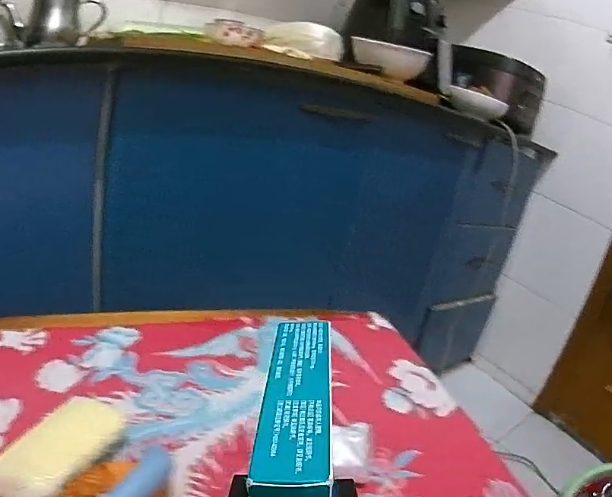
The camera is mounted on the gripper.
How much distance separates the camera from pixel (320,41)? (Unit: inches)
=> From where the picture was taken, pixel (320,41) is about 38.8in away.
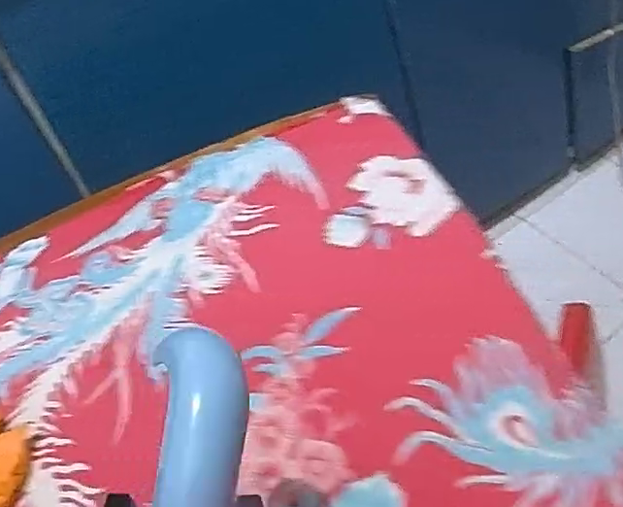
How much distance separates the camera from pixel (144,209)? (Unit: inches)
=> From where the picture was taken, pixel (144,209) is about 15.1in away.
